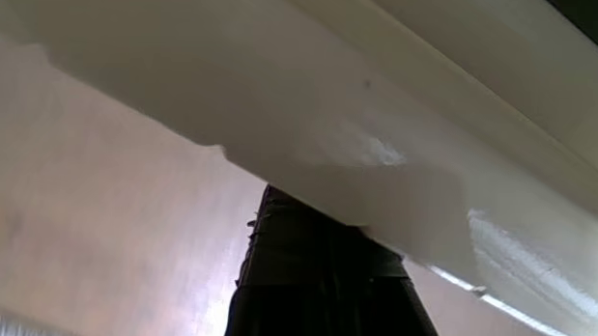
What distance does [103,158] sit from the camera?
0.48m

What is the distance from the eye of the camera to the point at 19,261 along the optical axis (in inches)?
19.30

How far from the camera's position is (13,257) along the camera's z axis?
488 mm

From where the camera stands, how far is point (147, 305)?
0.54 m

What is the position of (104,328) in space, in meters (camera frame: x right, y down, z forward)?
(-0.173, 0.143, 0.532)

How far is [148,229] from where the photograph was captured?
0.52m

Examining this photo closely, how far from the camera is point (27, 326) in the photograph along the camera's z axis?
20.05 inches

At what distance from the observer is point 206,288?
550 mm

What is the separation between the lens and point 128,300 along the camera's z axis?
530mm

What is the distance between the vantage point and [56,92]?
1.504ft
